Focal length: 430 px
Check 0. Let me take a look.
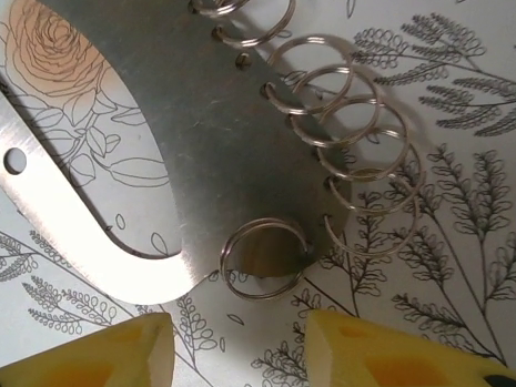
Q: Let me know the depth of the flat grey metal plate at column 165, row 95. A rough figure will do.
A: approximately 12 cm
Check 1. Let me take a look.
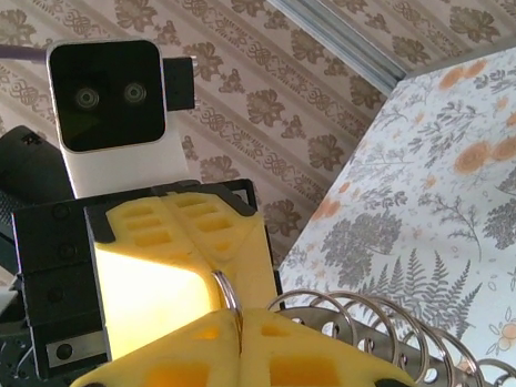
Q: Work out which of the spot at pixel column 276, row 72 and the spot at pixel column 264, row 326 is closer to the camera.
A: the spot at pixel column 264, row 326
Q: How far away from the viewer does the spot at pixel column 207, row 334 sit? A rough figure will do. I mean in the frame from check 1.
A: approximately 8 cm
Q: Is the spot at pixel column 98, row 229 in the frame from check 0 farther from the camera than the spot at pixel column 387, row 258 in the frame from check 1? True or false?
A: false
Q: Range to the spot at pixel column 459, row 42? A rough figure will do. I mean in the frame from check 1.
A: approximately 63 cm
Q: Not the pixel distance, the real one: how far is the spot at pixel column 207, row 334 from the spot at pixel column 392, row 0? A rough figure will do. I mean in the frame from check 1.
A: approximately 66 cm
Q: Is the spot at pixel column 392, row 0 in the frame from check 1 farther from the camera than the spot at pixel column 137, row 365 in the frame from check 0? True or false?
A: true
